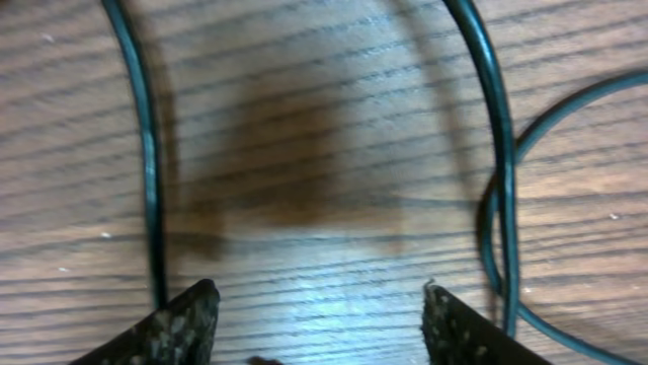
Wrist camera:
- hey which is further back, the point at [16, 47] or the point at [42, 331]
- the point at [42, 331]
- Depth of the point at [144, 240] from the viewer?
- about 10.7 centimetres
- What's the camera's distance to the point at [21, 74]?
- about 9.3 centimetres
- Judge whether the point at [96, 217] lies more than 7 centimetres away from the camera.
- yes
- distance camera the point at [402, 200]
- about 10.7 centimetres
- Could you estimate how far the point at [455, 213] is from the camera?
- about 10.9 centimetres
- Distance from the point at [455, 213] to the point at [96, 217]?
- about 11.7 centimetres
